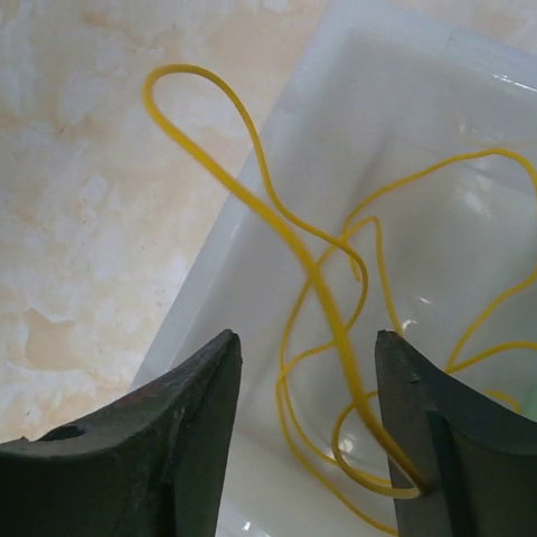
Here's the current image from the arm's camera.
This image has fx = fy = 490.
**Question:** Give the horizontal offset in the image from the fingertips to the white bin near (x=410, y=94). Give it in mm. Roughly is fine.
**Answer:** right 31 millimetres

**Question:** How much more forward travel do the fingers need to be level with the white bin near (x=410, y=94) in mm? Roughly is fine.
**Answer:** 58 millimetres

